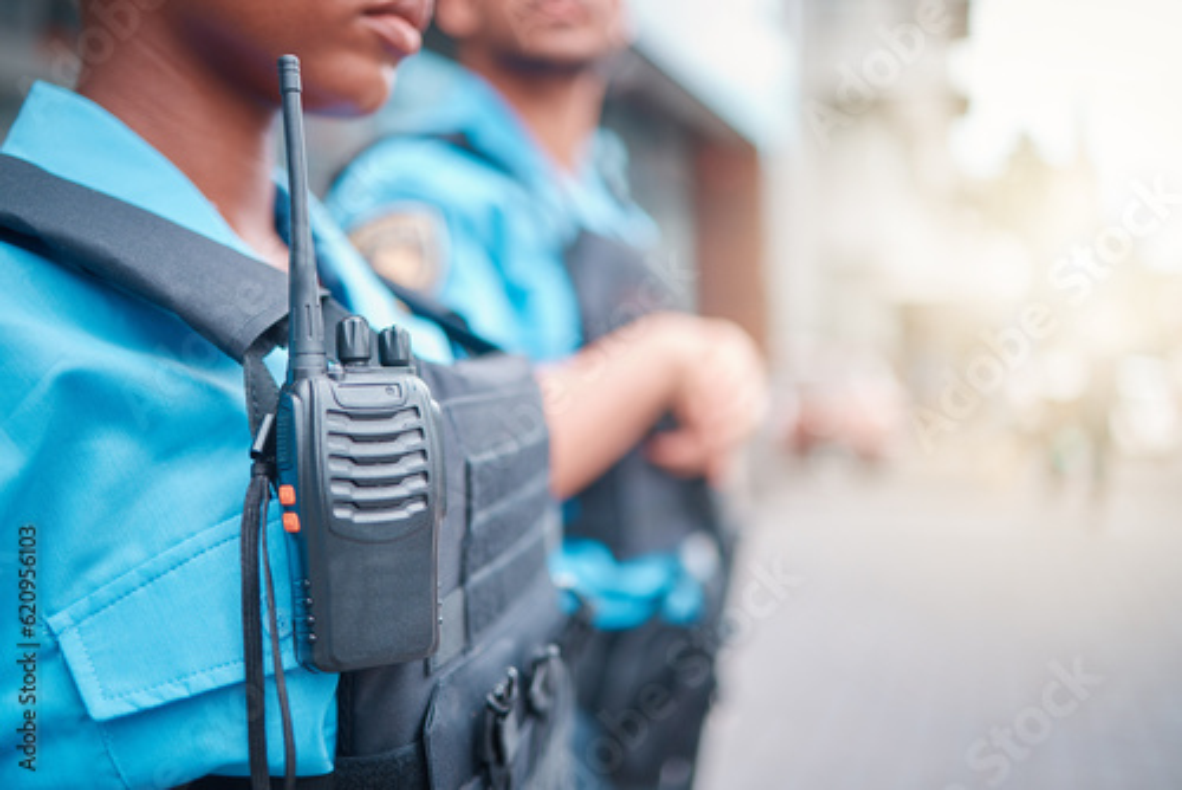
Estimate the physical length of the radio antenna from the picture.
About 5.0 in.

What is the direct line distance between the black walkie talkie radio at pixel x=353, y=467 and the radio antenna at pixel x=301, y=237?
About 3.8 in.

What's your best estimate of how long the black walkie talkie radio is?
About 9.2 in.

